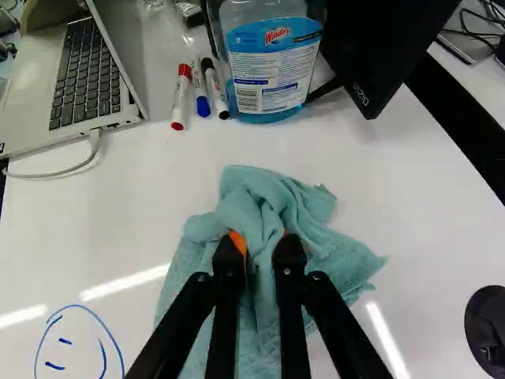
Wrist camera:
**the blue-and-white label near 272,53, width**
0.090 meters

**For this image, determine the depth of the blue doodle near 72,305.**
0.188 meters

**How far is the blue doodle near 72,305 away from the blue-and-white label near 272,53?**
0.324 meters

